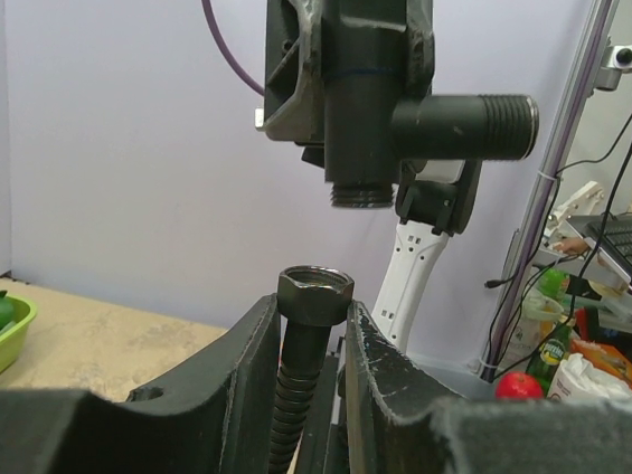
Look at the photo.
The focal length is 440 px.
The photo places the surface at (237, 435) at a depth of 3.1 inches.
In this photo, of the surface at (267, 126) and the surface at (196, 224), the more distant one is the surface at (196, 224).
Out of the surface at (232, 303) and the surface at (233, 50), the one further from the camera is the surface at (232, 303).
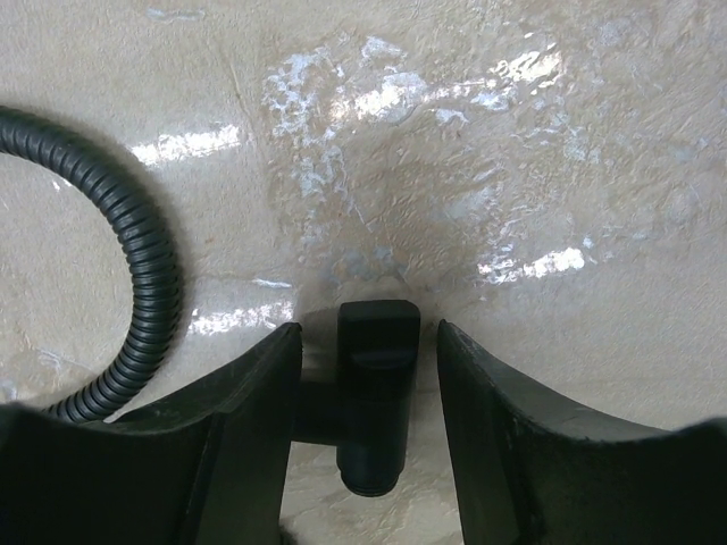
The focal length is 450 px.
The photo places the surface at (442, 193) at a depth of 5.5 inches.
In this photo, of the surface at (557, 58) and the surface at (255, 519), the more distant one is the surface at (557, 58).
